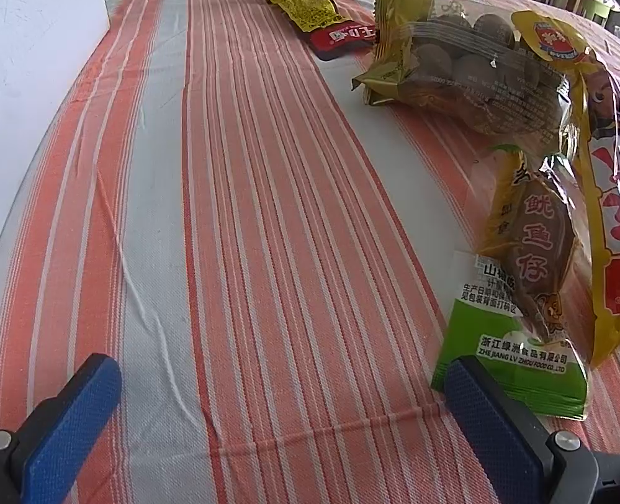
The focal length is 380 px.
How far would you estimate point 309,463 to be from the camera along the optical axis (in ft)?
0.322

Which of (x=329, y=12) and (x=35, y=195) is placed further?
(x=329, y=12)

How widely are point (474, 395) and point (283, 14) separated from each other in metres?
0.312

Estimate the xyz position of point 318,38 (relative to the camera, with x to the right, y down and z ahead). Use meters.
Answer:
(0.008, -0.148, 0.238)

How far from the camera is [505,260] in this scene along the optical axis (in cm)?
12.8

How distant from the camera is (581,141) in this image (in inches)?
4.88

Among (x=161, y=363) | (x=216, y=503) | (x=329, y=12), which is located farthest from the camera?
(x=329, y=12)

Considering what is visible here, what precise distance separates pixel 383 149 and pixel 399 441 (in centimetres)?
13.1

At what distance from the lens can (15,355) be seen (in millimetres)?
105

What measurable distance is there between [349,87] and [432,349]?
0.159 meters

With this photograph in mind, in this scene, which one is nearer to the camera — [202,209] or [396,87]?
[202,209]

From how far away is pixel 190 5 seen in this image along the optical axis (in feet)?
0.980

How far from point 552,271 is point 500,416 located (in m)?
0.066

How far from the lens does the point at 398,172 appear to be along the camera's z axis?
0.171 metres

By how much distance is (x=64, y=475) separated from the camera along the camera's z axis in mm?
64

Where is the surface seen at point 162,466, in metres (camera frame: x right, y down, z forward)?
(-0.042, 0.063, 0.093)

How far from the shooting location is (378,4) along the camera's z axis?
18.0cm

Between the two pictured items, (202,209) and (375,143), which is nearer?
(202,209)

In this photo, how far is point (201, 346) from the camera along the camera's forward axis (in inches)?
4.61

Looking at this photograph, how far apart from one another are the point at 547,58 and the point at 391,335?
0.137 meters

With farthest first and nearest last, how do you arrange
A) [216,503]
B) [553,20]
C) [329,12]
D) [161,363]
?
[329,12], [553,20], [161,363], [216,503]

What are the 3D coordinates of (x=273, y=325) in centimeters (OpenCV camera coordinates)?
(-1.2, 2.4, 12.3)

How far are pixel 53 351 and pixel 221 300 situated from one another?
0.212 ft
